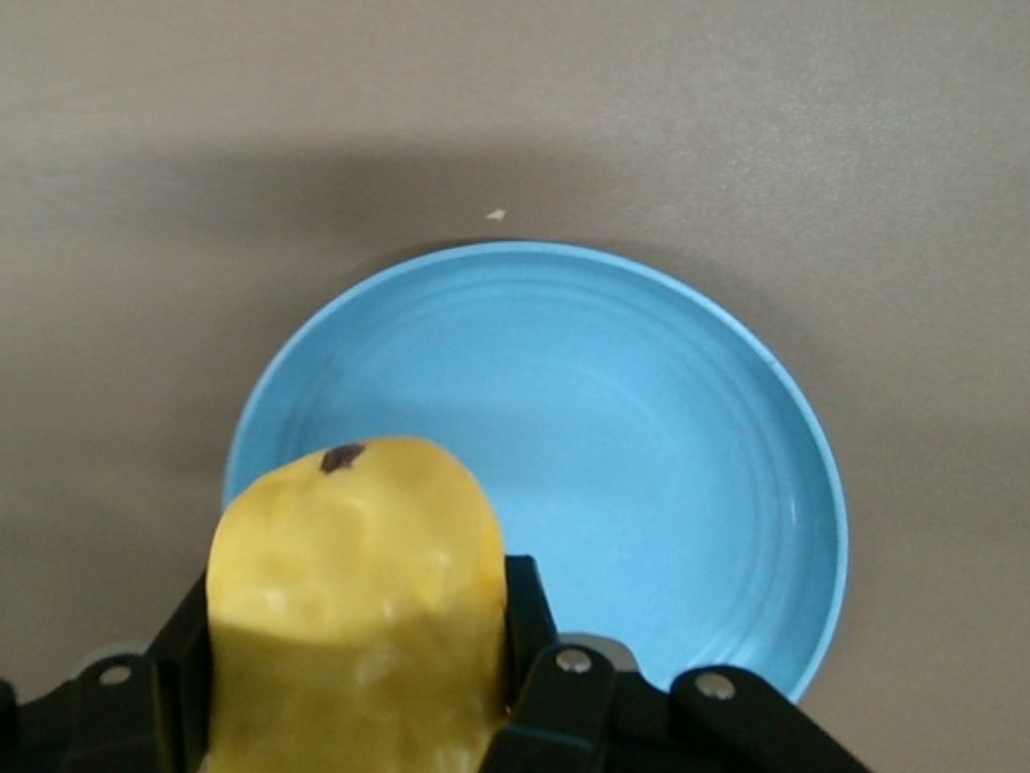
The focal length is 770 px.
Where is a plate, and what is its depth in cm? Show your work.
Location: (649, 455)
Edge pixels: (302, 327), (847, 558)
Apparent span = √((847 - 302)² + (558 - 327)²) = 592 px
Real span ≈ 17.5 cm
Depth = focal length · real span / apparent span = 770 · 17.5 / 592 = 22.8 cm
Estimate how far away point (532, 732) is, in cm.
9.2
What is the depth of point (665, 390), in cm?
24.0
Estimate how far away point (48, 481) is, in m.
0.298
